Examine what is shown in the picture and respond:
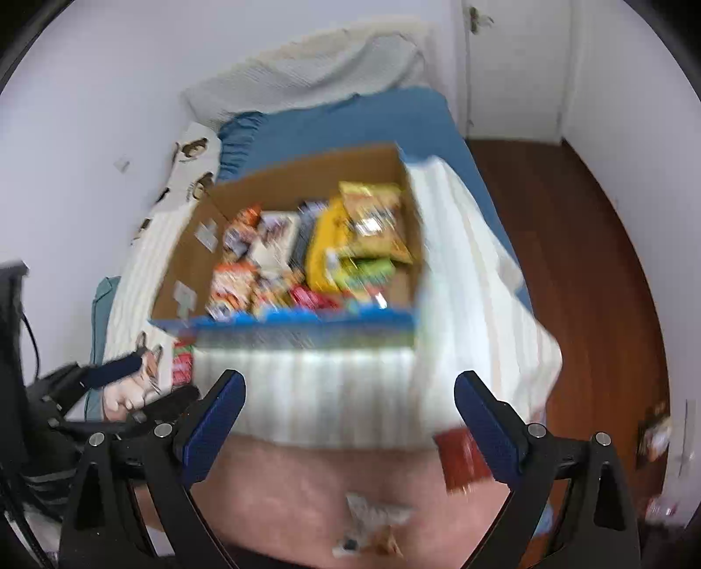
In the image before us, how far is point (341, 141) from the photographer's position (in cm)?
104.1

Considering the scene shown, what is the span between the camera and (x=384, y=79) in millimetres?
1120

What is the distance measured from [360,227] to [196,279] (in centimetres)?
27.3

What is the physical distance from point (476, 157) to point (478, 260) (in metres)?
1.56

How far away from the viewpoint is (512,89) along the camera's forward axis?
110.0 centimetres

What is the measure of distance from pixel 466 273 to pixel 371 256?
127 mm

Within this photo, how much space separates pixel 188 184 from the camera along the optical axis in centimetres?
108.7

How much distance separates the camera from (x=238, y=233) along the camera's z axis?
415 mm

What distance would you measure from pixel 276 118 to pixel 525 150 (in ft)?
5.50

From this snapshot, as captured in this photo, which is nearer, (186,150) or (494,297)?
(494,297)

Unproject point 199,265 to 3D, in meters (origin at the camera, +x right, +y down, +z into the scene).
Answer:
(-0.248, -0.046, 0.398)

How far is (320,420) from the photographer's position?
0.31 m

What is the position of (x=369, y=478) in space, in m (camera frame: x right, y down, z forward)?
(0.025, 0.230, 0.281)

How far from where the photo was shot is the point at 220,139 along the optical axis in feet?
4.18

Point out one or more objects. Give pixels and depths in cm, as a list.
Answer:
- pink cover (307, 482): 29.3 cm

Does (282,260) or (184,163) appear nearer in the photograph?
(282,260)

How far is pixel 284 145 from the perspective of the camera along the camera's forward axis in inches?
44.32
